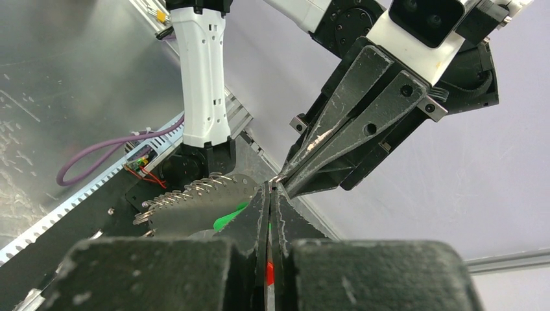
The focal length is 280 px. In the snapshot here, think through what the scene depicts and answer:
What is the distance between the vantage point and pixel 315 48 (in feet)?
2.00

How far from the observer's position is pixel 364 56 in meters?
0.18

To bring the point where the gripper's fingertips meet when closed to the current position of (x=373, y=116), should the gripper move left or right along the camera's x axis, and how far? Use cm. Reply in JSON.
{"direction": "right", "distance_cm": 6.5}

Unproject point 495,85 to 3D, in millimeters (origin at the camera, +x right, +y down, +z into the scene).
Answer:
(178, -57, 222)

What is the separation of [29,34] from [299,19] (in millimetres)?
460

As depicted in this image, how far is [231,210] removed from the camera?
18.5 centimetres

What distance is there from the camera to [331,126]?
185 millimetres

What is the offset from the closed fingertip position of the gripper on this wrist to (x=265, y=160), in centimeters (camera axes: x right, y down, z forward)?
(-2.0, -0.6, 60.7)

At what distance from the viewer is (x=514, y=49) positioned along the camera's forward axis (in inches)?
19.58

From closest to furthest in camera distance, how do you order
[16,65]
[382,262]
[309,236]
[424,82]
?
[382,262], [309,236], [424,82], [16,65]

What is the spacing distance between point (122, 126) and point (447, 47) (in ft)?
1.64

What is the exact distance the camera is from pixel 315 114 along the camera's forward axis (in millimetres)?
239

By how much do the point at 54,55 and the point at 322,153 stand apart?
1.702ft

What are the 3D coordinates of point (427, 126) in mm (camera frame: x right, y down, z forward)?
(346, -69, 628)

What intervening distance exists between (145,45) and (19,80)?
260 millimetres

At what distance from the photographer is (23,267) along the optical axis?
1.106 ft

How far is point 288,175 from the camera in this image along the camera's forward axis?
17.6 centimetres

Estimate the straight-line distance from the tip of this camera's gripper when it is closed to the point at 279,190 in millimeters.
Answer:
21

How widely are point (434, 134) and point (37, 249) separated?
2.432 feet

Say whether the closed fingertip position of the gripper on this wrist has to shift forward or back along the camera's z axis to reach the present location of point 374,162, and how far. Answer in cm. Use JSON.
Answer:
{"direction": "forward", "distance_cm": 6.4}

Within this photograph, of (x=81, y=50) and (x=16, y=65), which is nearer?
(x=16, y=65)

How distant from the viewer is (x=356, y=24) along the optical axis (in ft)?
0.83

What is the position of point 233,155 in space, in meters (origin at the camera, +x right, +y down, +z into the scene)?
(-0.068, -0.001, 0.473)

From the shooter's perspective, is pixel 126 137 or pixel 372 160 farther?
pixel 126 137

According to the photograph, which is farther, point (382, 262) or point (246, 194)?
point (246, 194)

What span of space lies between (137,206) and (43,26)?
349 millimetres

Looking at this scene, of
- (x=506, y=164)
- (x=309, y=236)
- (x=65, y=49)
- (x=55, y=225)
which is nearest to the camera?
(x=309, y=236)
